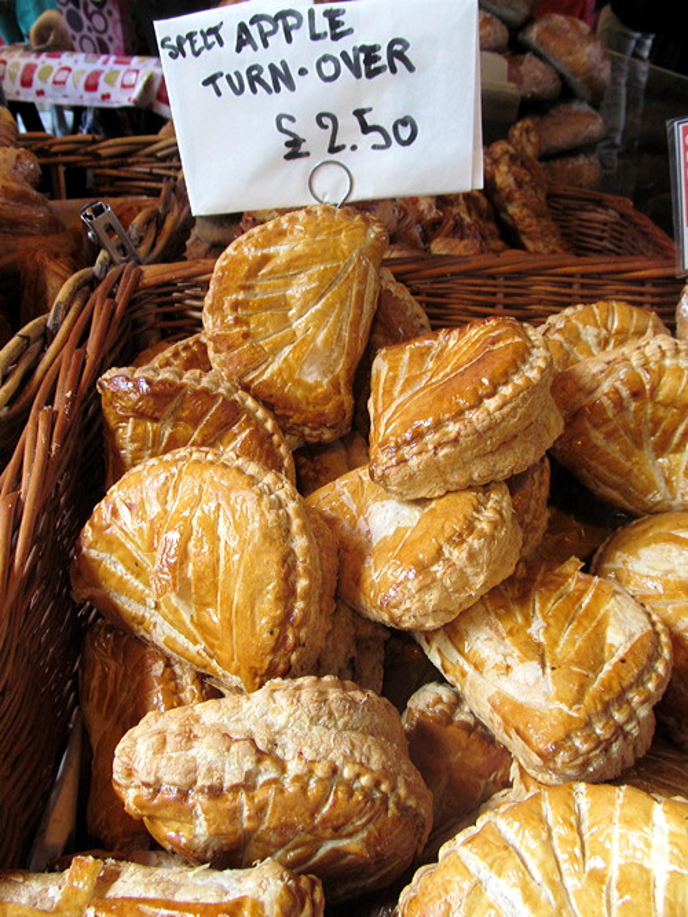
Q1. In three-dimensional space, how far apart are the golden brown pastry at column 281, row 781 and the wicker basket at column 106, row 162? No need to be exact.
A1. Around 61 cm

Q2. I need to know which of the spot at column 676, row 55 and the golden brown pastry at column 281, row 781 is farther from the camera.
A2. The spot at column 676, row 55

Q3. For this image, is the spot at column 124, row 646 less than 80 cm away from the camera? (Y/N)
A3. Y

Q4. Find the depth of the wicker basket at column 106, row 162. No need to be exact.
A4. Around 85 cm

